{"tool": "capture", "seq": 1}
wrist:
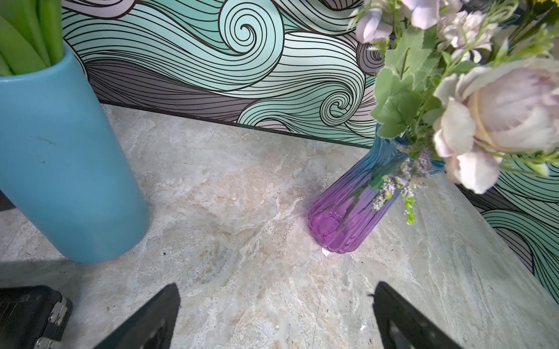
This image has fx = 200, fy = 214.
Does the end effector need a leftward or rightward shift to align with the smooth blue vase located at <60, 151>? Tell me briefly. Left!
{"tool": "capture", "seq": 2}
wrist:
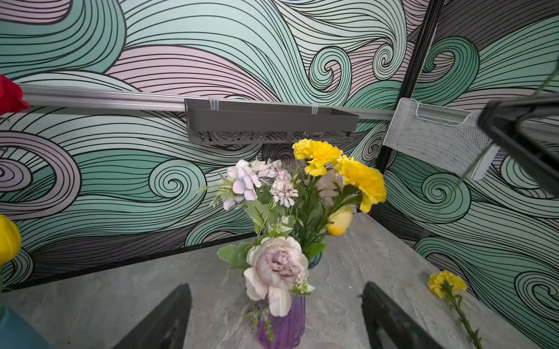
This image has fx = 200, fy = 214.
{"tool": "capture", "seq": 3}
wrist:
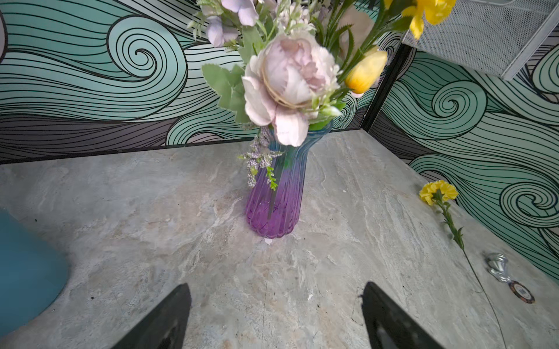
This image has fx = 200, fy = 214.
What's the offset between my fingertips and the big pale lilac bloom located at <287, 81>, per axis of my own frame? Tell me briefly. 0.7 cm right, 8.4 cm up and 6.8 cm forward, gripper frame.
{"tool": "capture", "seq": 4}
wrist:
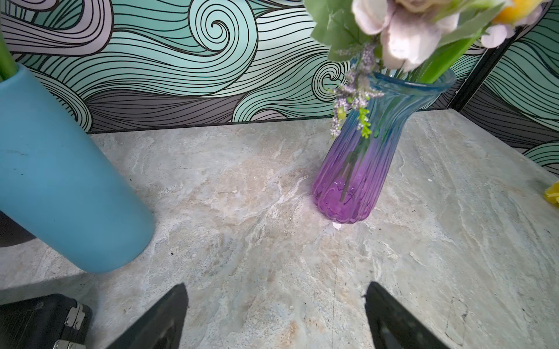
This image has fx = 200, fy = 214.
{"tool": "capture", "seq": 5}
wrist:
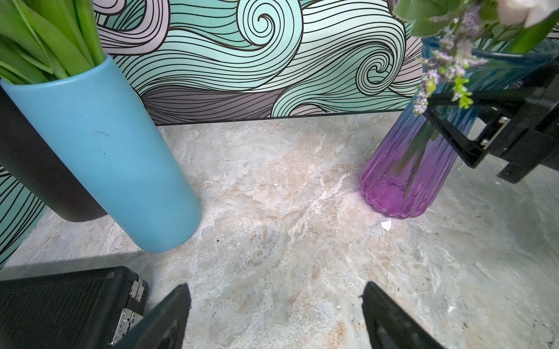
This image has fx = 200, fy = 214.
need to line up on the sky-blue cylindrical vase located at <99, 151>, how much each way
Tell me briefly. 15.0 cm left and 3.2 cm up, then it's aligned.
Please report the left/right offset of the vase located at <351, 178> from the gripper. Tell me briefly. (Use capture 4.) Around 10.4 cm right.
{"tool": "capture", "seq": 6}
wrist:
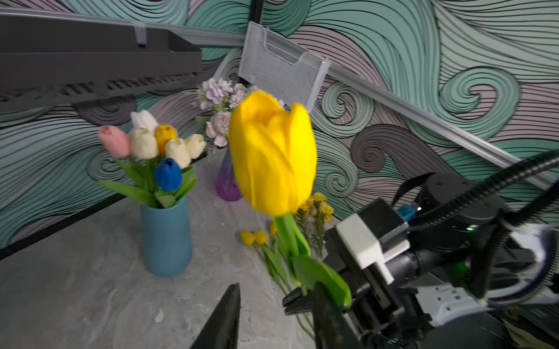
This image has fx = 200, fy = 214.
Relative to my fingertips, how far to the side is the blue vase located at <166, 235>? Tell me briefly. It comes to 19.8 cm left.
